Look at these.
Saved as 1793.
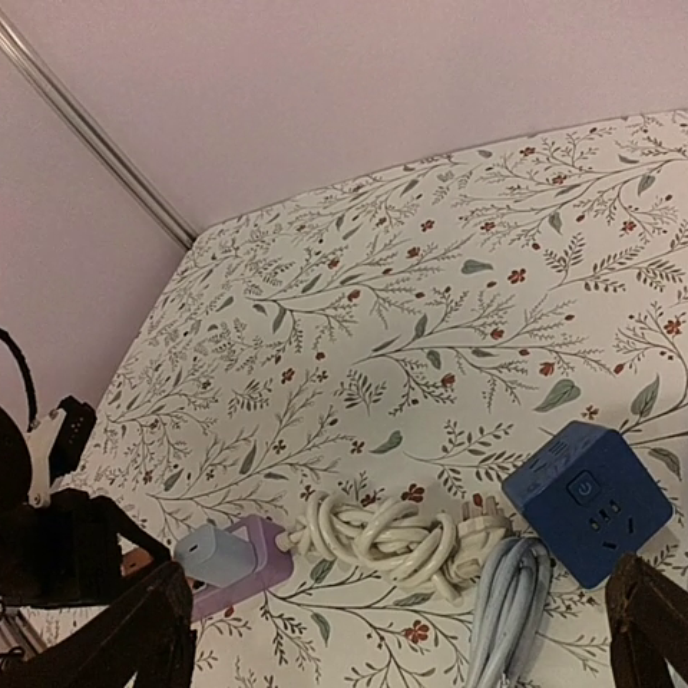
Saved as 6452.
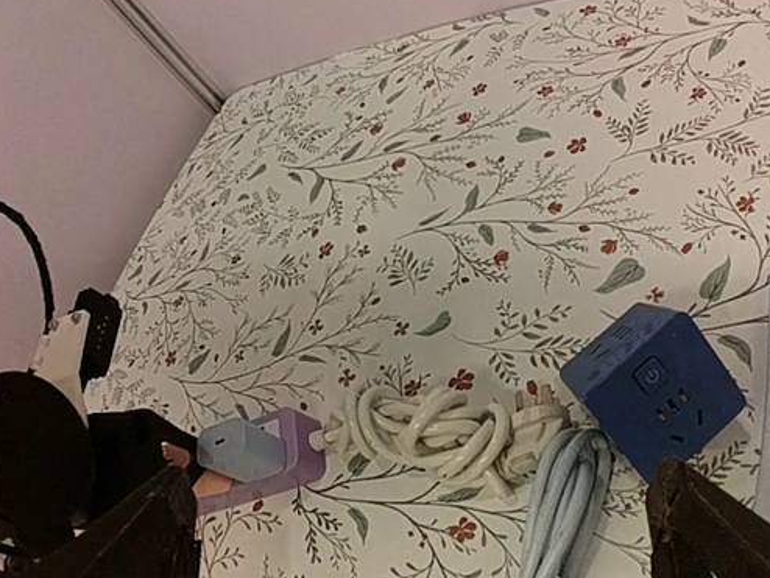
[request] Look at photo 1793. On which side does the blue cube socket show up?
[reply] right
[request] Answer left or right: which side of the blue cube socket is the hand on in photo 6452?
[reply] left
